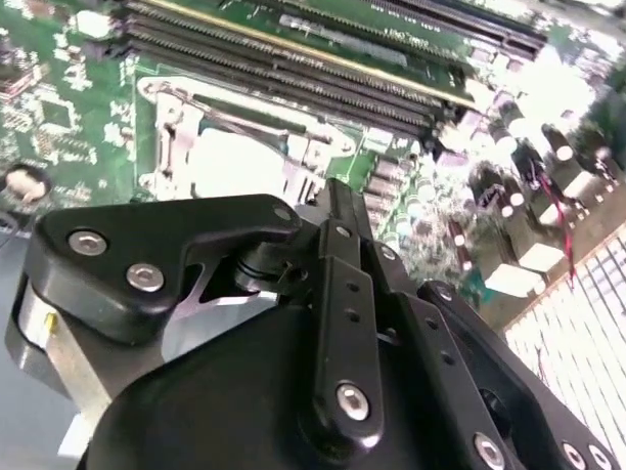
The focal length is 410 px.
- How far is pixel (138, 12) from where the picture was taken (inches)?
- 6.1 in.
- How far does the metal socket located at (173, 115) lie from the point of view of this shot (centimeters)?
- Roughly 18.3 cm.
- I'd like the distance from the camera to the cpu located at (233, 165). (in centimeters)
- Roughly 19.7 cm from the viewpoint.
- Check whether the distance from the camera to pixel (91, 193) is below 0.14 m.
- nope
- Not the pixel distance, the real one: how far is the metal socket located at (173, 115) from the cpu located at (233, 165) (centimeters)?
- About 3.5 cm apart.
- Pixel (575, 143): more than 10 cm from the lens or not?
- yep
